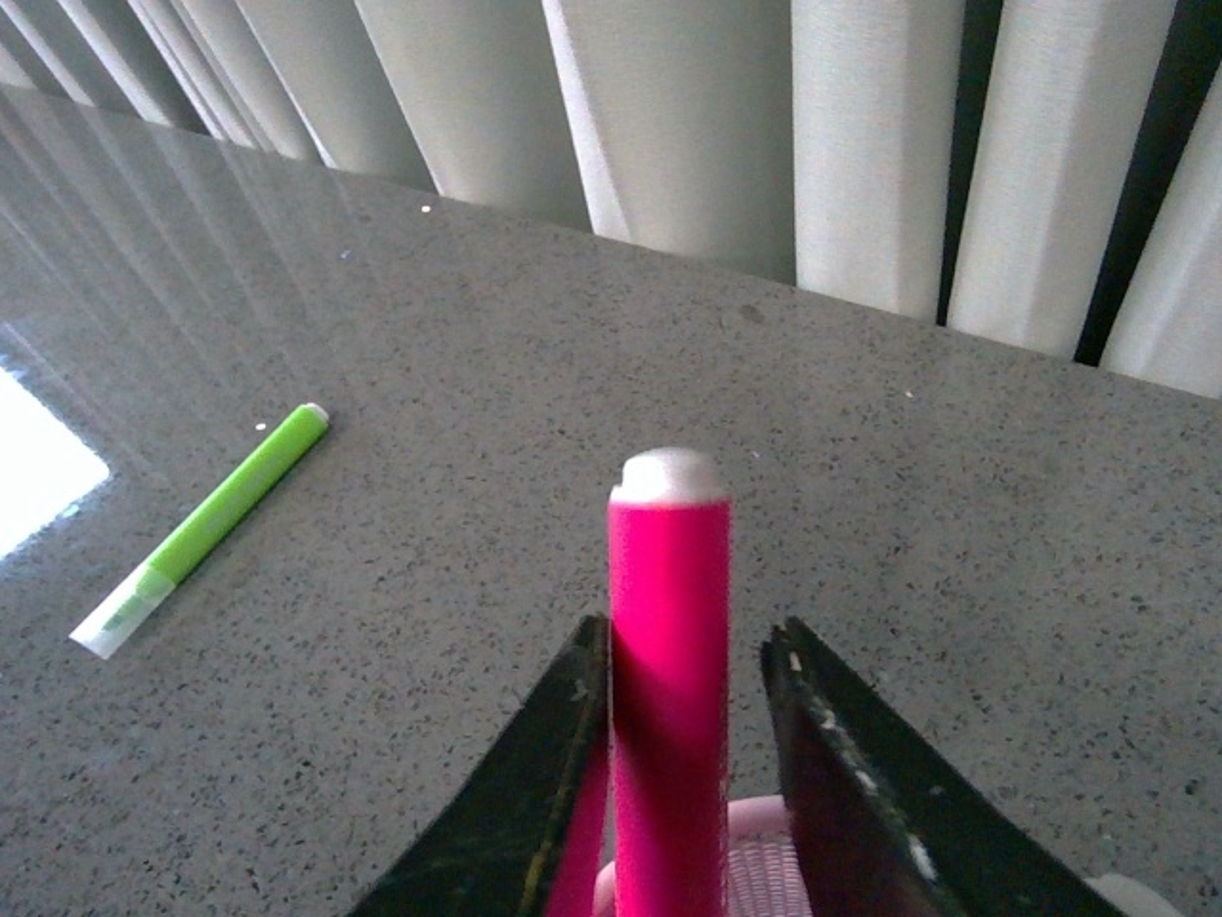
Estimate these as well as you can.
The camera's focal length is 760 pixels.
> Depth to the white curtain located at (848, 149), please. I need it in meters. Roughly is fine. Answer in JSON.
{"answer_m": 0.27}
